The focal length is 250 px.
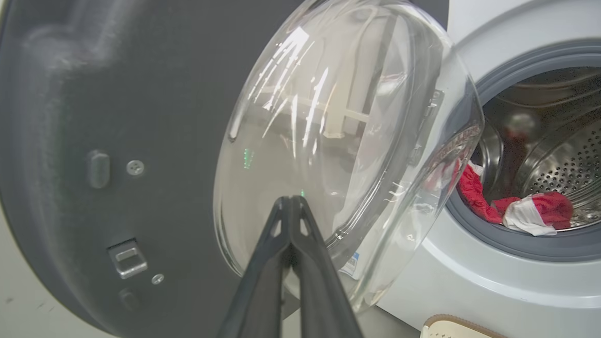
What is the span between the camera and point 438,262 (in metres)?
0.49

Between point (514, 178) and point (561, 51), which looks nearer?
point (561, 51)

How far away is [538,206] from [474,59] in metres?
0.29

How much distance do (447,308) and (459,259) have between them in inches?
4.61

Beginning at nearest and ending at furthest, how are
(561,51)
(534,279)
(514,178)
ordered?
(561,51), (534,279), (514,178)

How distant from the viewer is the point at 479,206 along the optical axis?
0.48 meters

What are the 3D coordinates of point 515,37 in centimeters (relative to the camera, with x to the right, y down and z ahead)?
(29.2, -17.8, 33.3)

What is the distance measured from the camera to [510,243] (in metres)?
0.44

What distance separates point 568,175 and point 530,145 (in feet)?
0.36

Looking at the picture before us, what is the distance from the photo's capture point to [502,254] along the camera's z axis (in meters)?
0.44

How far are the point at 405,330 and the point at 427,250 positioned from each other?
23.5 cm

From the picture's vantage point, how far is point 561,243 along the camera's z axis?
0.40m

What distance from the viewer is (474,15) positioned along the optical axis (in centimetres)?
33.4

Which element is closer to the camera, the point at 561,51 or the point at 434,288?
the point at 561,51

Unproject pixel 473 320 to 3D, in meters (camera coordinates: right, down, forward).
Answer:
(0.338, 0.296, 0.495)

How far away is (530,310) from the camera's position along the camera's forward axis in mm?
431

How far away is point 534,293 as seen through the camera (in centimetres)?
43.1

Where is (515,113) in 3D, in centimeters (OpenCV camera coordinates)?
(50.3, -12.9, 58.6)

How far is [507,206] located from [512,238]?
66 mm

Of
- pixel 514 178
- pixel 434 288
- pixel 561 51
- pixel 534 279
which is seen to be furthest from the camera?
pixel 514 178

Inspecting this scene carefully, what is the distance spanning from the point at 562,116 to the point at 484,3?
1.448 ft

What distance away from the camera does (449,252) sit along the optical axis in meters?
0.49

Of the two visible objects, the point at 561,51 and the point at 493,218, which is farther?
the point at 493,218
